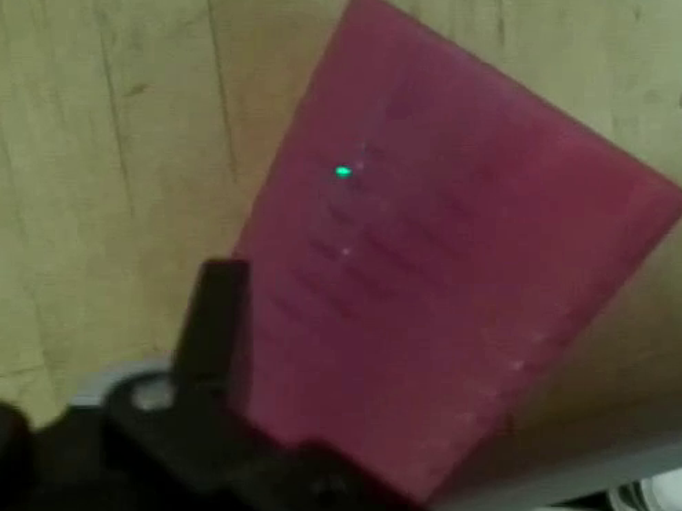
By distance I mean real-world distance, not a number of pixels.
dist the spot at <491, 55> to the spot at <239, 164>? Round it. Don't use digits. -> Six centimetres
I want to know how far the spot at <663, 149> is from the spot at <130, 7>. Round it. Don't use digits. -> Thirteen centimetres
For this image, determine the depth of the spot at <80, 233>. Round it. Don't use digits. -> Twenty-two centimetres
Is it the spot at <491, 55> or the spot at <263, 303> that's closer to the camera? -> The spot at <263, 303>
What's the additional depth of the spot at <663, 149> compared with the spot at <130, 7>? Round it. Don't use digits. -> Four centimetres
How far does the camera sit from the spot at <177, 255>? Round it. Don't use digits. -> Twenty-two centimetres
